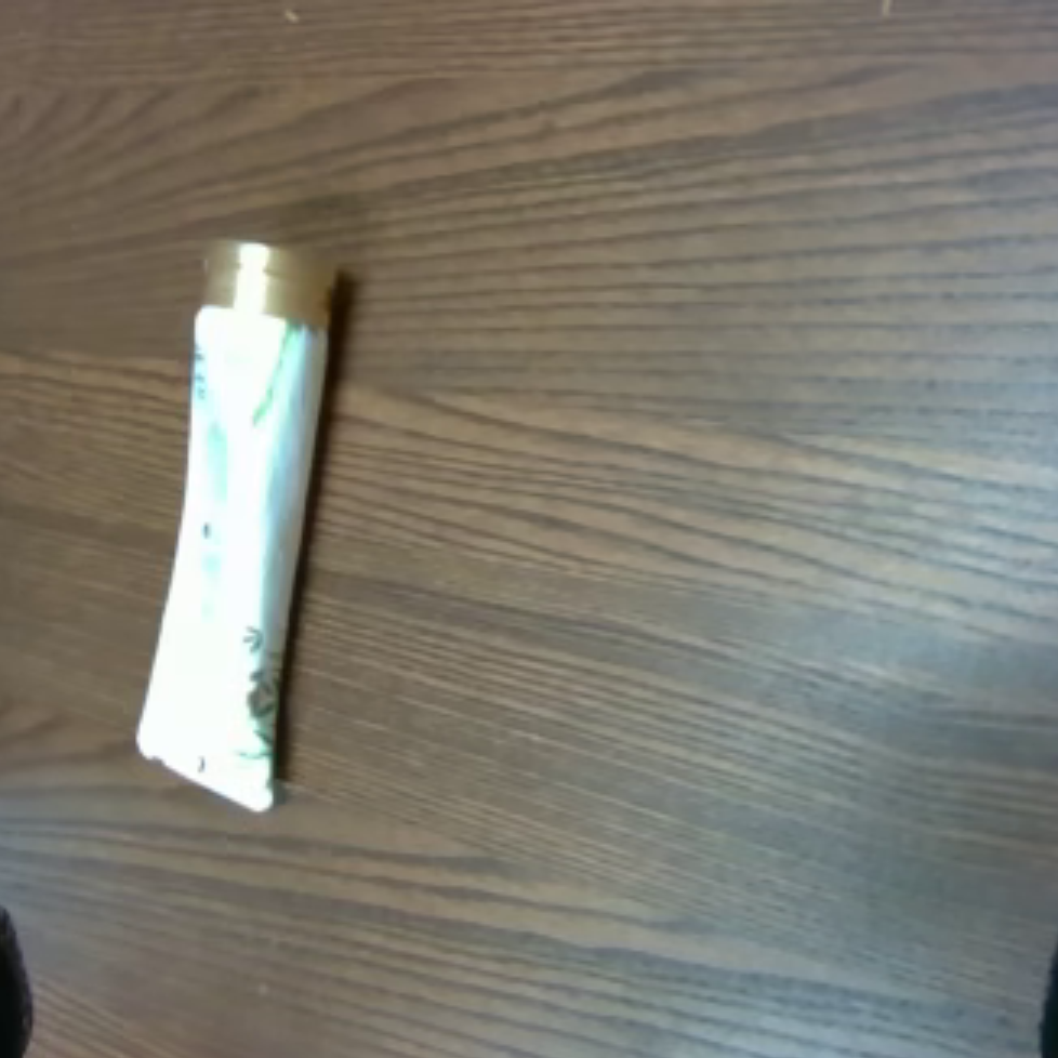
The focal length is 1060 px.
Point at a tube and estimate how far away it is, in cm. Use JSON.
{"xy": [261, 326], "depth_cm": 38.3}
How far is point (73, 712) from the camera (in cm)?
47.4
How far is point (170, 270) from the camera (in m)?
0.46
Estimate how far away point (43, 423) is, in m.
0.49
